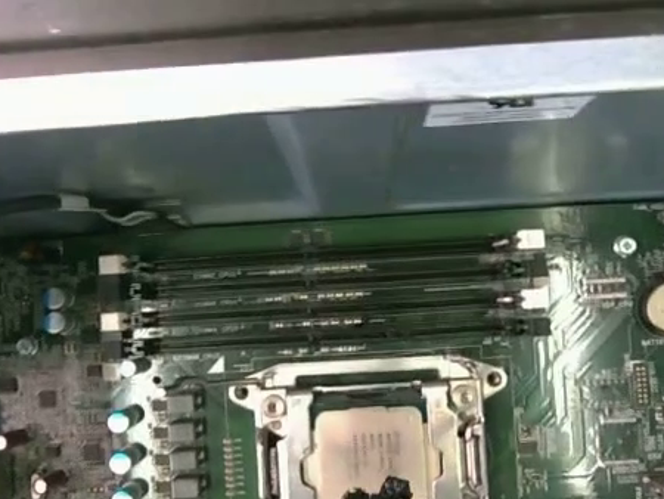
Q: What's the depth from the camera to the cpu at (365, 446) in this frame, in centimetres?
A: 20.7
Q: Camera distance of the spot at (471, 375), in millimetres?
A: 213
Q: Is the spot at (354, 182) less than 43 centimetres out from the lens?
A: yes
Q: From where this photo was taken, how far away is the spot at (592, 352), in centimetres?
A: 21.6
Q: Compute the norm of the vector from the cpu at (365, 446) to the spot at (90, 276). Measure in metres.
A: 0.123
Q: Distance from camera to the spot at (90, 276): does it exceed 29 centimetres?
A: no
